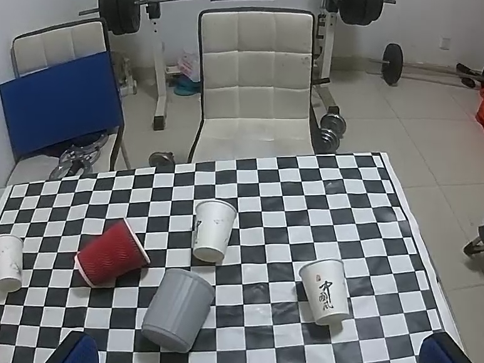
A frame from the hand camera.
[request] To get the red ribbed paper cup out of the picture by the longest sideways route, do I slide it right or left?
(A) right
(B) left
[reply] (A)
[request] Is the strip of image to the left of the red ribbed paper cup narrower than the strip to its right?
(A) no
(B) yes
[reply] (B)
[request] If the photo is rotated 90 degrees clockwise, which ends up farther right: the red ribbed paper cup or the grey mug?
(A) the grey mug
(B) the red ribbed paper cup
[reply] (B)
